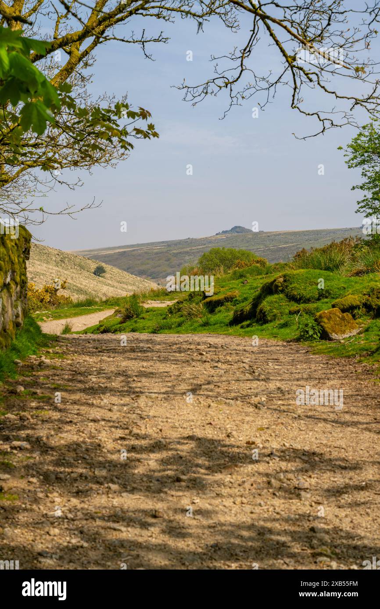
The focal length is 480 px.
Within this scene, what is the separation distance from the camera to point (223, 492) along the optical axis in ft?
12.1

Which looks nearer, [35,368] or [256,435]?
[256,435]

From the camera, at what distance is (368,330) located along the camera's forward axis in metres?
9.84

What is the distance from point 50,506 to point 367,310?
8.99m

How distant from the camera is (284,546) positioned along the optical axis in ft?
9.98

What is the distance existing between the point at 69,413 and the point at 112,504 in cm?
188

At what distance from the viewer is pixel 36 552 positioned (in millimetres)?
2801

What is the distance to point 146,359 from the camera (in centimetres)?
803

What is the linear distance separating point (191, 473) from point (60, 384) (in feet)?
9.04

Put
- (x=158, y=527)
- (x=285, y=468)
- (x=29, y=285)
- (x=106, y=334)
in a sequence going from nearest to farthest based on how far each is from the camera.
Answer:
1. (x=158, y=527)
2. (x=285, y=468)
3. (x=106, y=334)
4. (x=29, y=285)

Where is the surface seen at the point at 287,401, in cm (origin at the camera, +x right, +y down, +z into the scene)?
(125, 125, 614)

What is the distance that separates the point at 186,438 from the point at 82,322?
15.0 metres

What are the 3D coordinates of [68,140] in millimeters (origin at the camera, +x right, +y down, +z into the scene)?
(-2308, -3114, 9023)

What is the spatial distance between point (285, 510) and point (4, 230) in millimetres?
5932

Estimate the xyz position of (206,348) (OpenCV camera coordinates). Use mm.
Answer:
(310, 845, 9219)

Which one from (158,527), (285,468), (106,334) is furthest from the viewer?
(106,334)

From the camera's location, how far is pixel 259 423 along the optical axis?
525 centimetres

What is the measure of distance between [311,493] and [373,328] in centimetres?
673

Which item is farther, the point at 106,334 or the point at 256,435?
the point at 106,334

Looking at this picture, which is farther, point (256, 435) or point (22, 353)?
point (22, 353)

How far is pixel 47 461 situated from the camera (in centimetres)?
395

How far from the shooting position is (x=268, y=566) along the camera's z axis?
2.84 m

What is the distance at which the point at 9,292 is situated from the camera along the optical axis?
23.1 ft
